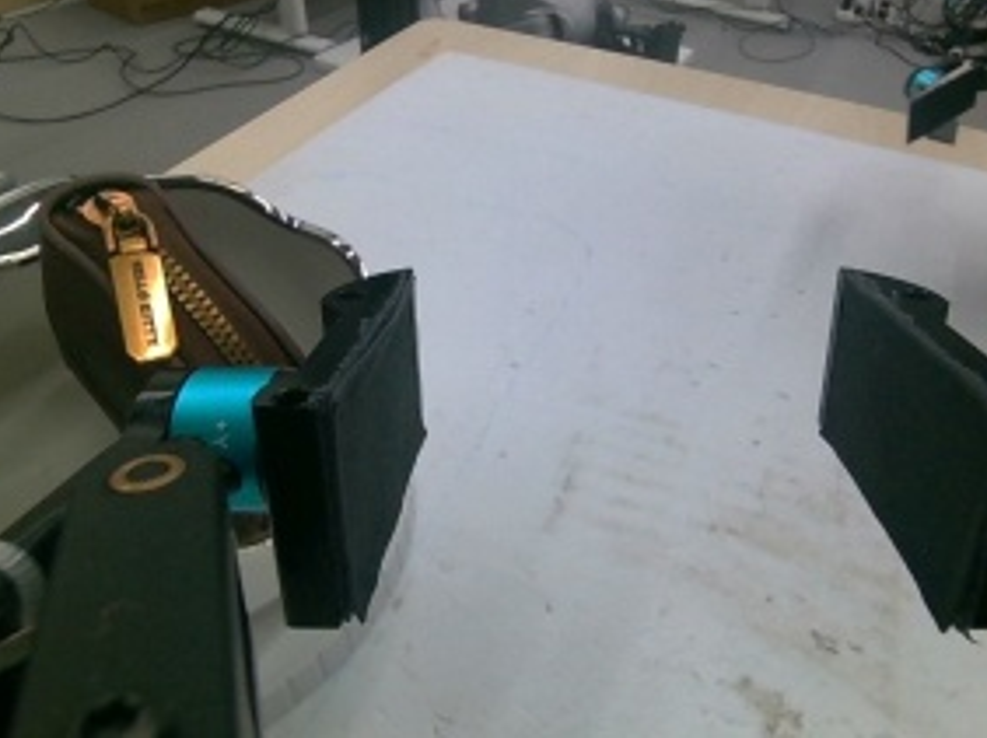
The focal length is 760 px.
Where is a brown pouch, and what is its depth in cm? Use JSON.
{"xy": [152, 309], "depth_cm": 15.4}
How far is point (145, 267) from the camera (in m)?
0.156
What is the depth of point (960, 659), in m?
0.242
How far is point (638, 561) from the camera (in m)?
0.262
